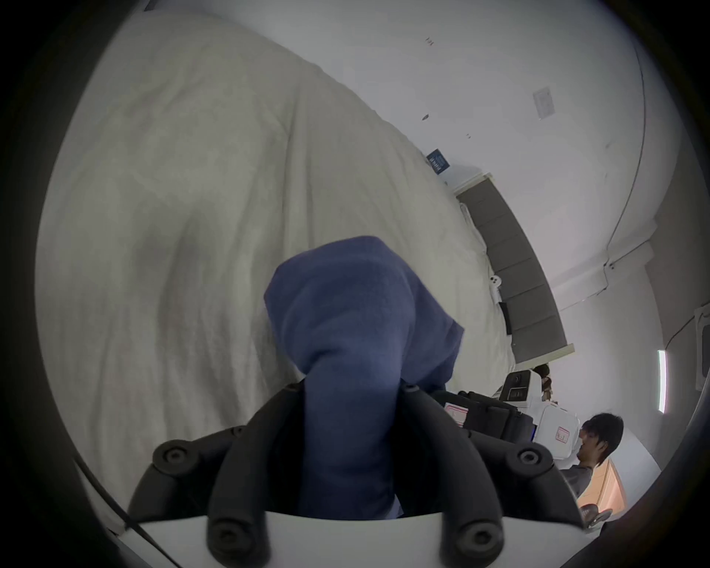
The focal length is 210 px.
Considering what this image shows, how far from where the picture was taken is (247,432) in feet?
0.18

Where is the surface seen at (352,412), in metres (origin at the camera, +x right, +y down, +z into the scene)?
(-0.001, 0.051, 0.074)

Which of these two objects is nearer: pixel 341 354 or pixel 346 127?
pixel 341 354

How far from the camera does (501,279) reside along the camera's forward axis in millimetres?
931

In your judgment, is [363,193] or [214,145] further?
[363,193]

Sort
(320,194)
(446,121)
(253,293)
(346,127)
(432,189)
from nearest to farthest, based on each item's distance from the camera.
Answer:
(253,293) < (320,194) < (346,127) < (432,189) < (446,121)

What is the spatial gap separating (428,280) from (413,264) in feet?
0.15

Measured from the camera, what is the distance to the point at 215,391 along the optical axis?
7.9cm

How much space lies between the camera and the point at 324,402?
7.6 centimetres

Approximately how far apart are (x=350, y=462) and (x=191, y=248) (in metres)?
0.13

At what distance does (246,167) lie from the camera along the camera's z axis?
13.5 cm

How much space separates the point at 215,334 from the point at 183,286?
29 mm

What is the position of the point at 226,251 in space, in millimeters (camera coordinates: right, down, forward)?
(-76, -20, 108)

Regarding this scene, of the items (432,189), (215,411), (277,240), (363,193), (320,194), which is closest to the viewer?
(215,411)

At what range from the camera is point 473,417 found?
0.13 metres

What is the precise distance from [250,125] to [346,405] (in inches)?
9.37

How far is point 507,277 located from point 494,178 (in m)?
0.85

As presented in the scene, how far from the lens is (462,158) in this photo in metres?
1.09

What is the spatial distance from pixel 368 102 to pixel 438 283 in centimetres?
99.4

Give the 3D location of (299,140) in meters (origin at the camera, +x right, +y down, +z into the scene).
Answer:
(-0.064, -0.165, 0.198)

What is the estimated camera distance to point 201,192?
0.10 meters

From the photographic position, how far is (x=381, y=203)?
0.29m

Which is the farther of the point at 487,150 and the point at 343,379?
the point at 487,150
